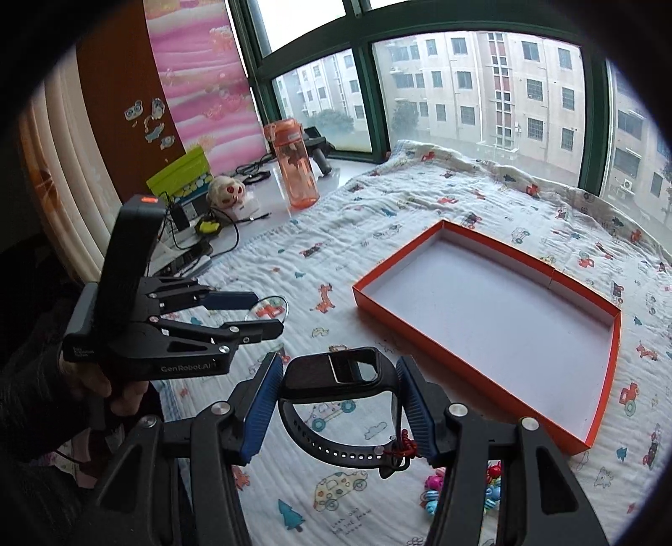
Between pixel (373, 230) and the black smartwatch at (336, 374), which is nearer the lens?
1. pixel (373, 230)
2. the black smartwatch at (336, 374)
2
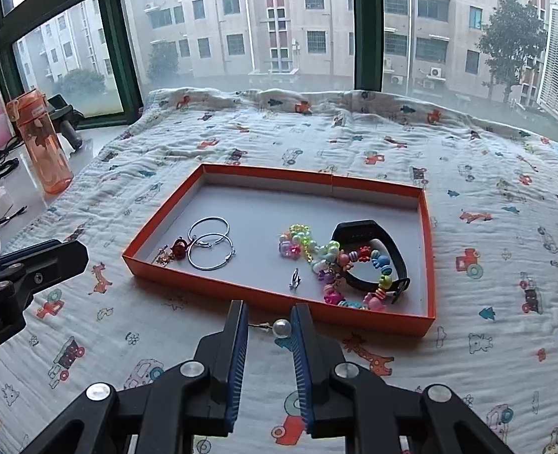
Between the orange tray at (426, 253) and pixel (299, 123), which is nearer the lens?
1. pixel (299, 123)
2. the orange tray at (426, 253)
2
